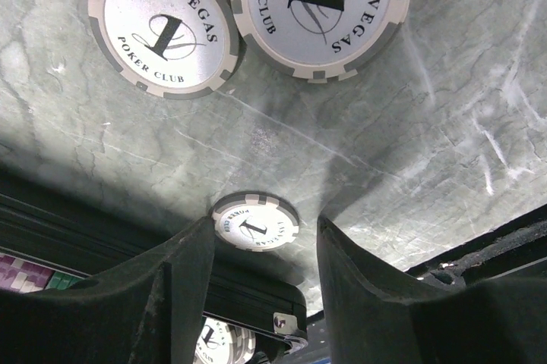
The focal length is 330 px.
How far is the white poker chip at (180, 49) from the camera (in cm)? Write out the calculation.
True span ≈ 3.9 cm
Edges: (101, 49), (238, 49)
Apparent span = 238 - 101 = 137 px
Distance = focal length · true span / apparent span = 330 · 3.9 / 137 = 9.4 cm
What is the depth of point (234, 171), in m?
0.129
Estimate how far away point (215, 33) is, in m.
0.088
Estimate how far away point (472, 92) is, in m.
0.100
